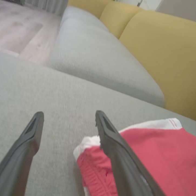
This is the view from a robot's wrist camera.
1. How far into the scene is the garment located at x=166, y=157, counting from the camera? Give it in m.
about 0.24 meters
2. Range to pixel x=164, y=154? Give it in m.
about 0.24 meters
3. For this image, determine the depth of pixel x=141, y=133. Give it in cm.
about 25 centimeters
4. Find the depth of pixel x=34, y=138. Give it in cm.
about 7 centimeters
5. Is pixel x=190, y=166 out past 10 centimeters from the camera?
yep
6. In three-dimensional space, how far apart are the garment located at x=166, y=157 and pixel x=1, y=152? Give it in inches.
about 10 inches
